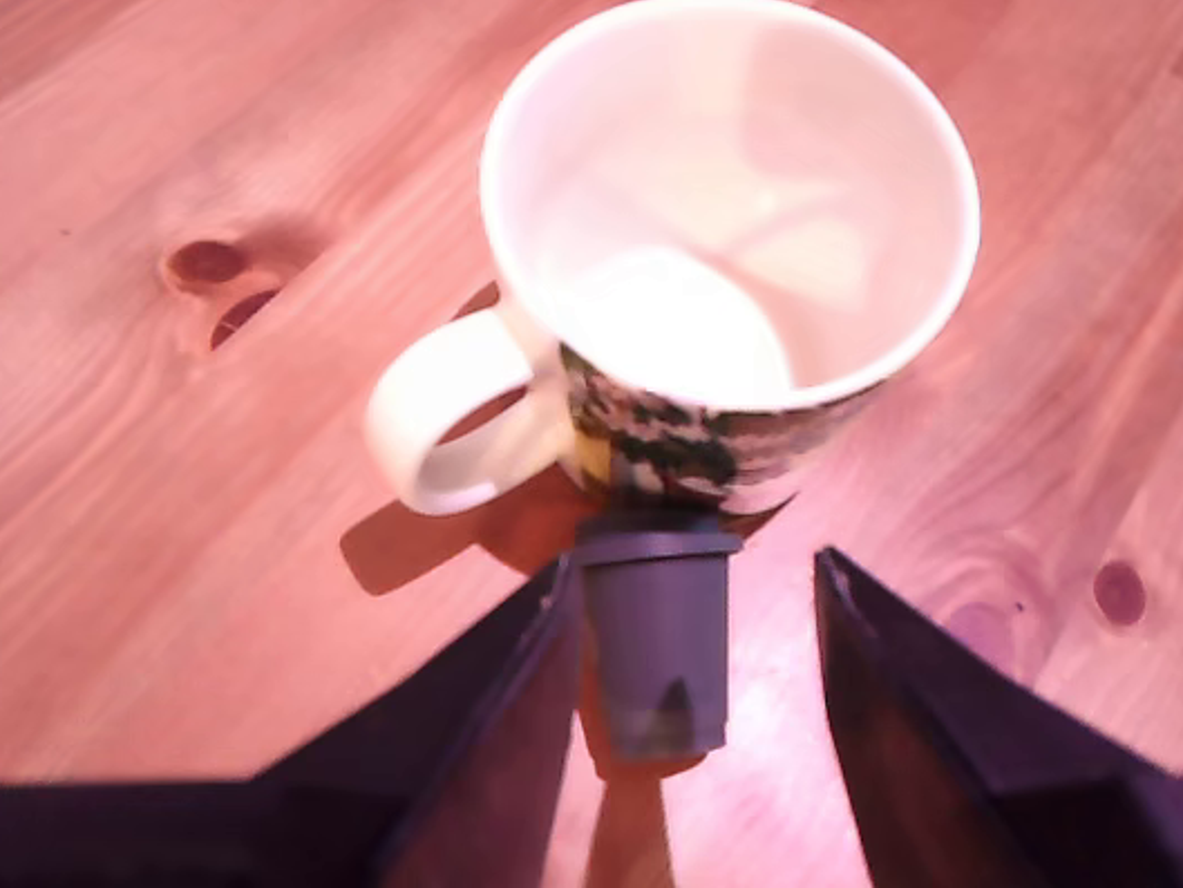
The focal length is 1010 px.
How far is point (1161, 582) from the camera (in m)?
0.223
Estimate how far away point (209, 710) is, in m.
0.196
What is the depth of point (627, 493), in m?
0.199
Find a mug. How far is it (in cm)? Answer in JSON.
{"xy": [732, 195], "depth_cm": 22.3}
